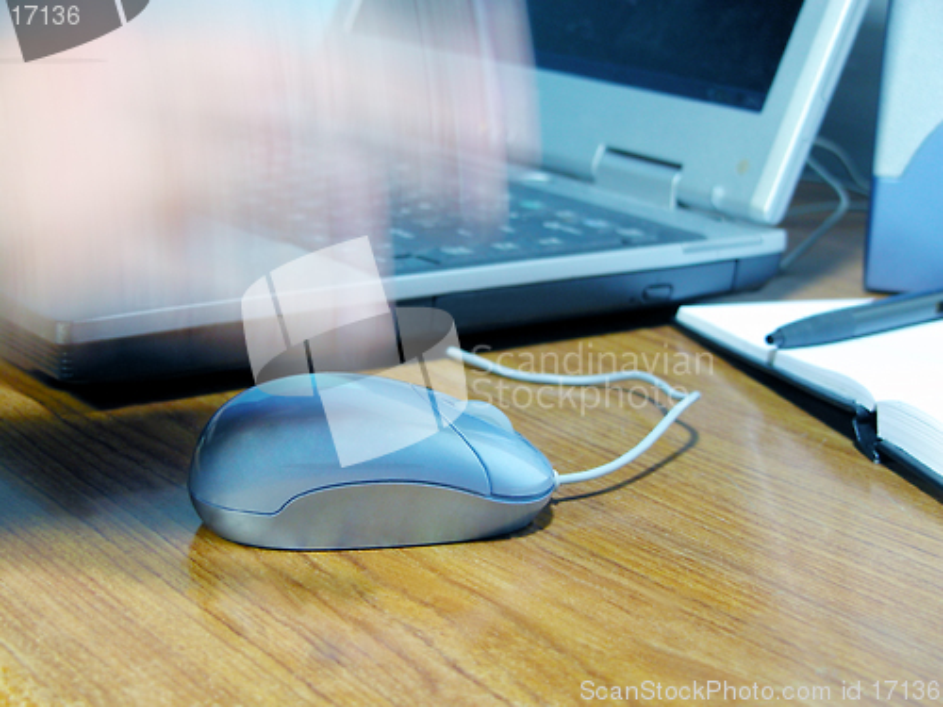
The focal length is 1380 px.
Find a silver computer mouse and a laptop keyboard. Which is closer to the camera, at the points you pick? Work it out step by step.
Silver computer mouse: pixel (363, 498), depth ≈ 41.2 cm
Laptop keyboard: pixel (447, 225), depth ≈ 59.5 cm
Depths: 41.2 < 59.5
Closer to the camera: silver computer mouse
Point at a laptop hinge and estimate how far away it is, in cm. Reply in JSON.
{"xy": [638, 178], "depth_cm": 71.3}
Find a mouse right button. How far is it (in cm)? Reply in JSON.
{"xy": [508, 459], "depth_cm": 42.5}
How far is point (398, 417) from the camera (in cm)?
42.2
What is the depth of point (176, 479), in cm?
45.4
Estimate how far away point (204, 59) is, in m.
0.44
